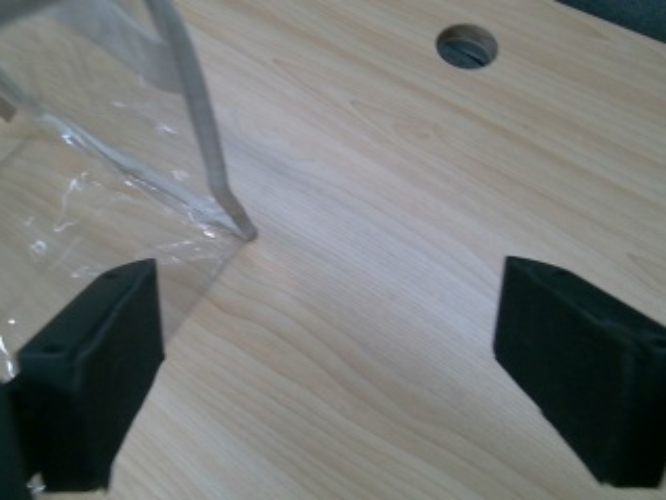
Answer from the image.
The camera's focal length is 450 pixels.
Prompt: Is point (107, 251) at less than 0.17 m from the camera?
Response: nope

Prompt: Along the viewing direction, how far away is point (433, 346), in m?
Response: about 0.285 m

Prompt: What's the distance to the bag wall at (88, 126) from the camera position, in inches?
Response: about 13.2 in

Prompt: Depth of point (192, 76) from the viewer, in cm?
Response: about 15.9 cm

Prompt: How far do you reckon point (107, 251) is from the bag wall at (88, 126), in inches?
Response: about 4.3 in

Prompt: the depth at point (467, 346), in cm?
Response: about 28.6 cm

